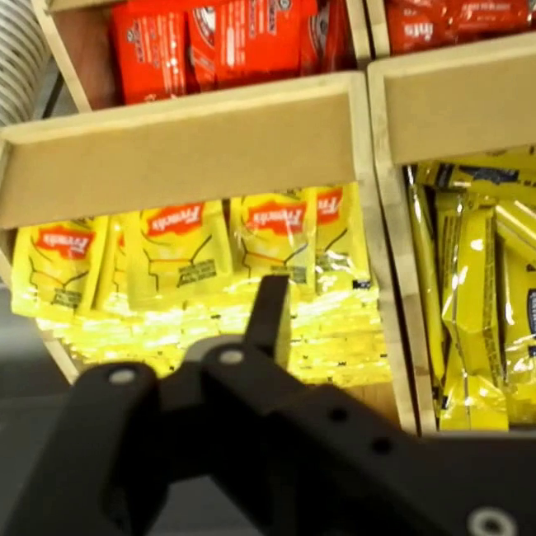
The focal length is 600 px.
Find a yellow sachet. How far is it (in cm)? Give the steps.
Position in the image: (59, 246)
Edge pixels: (53, 321), (62, 222)
Size in the image = sqrt((62 - 53)^2 + (321 - 222)^2) = 99 px
Real size ≈ 4.2 cm
Distance from the camera = focal length * real size / size in the image = 600 * 4.2 / 99 = 25.5 cm
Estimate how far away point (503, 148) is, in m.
0.215
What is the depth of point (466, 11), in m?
0.311
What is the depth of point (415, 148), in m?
0.221
